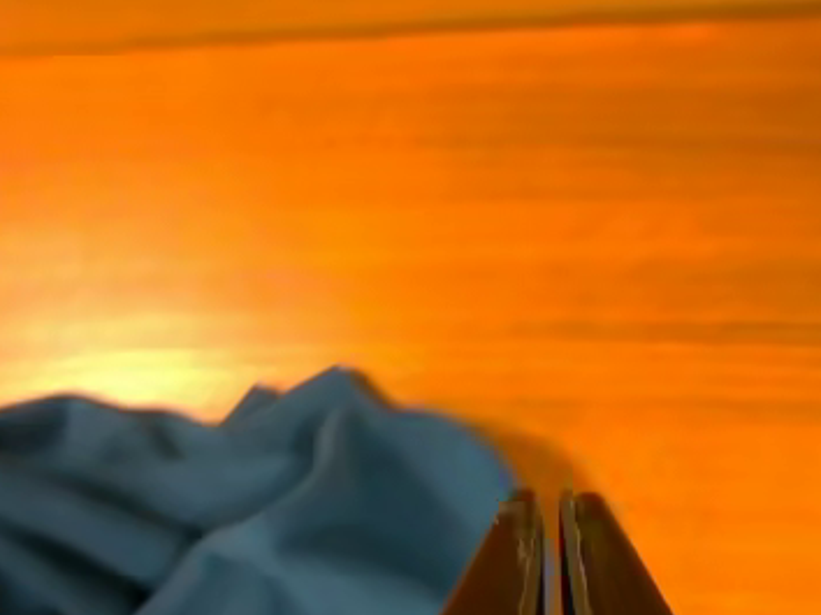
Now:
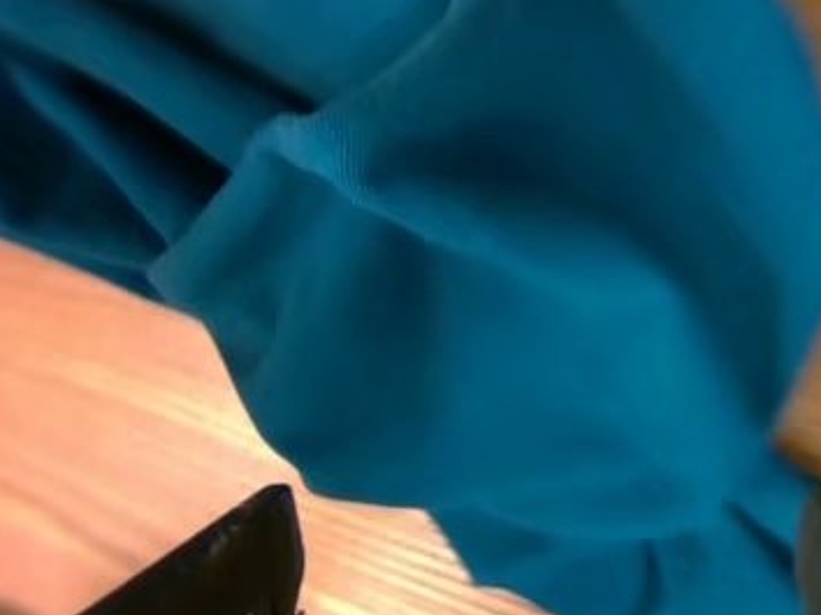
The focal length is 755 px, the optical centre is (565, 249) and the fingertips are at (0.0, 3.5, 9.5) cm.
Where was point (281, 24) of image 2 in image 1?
[194, 488]
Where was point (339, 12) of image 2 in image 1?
[235, 476]
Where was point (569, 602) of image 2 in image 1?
out of view
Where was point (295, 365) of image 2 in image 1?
out of view
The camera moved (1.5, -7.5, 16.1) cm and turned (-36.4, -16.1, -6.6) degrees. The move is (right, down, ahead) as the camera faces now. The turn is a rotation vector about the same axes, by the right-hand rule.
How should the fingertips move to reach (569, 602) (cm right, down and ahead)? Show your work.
Same point in image 1: out of view, so can't triangulate
Depth ≈ 30.8 cm
Right of the camera = (x - centre x) * depth / focal length = (569 - 565) * 30.8 / 755 = 0.2 cm
Down from the camera = (y - centre y) * depth / focal length = (602 - 249) * 30.8 / 755 = 14.4 cm
From the fingertips = (right, down, depth) - fingertips = (0.2, 14.4, 30.8) - (0.0, 3.5, 9.5) = (0.2, 10.9, 21.3) cm
Between the fingers? no
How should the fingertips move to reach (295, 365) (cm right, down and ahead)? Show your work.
Same point in image 1: out of view, so can't triangulate
Depth ≈ 22.2 cm
Right of the camera = (x - centre x) * depth / focal length = (295 - 565) * 22.2 / 755 = -7.9 cm
Down from the camera = (y - centre y) * depth / focal length = (365 - 249) * 22.2 / 755 = 3.4 cm
From the fingertips = (right, down, depth) - fingertips = (-7.9, 3.4, 22.2) - (0.0, 3.5, 9.5) = (-7.9, -0.1, 12.7) cm
Between the fingers? no
